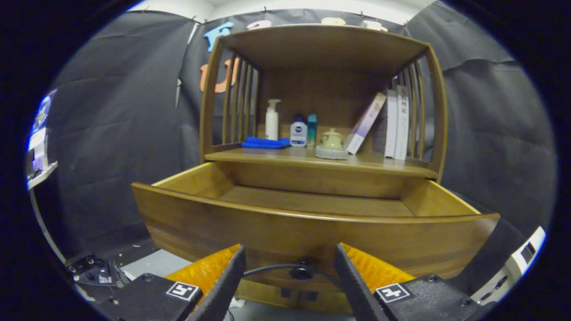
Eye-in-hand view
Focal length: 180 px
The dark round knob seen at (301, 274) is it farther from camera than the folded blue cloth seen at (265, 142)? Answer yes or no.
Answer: no
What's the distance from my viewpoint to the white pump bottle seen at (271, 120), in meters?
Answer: approx. 0.635 meters
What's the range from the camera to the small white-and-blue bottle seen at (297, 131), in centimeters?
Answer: approx. 65.0 centimeters
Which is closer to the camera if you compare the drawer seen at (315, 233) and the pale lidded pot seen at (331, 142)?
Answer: the drawer
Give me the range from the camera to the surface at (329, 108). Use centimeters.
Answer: approx. 65.0 centimeters
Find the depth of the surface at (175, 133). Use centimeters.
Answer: approx. 107.6 centimeters
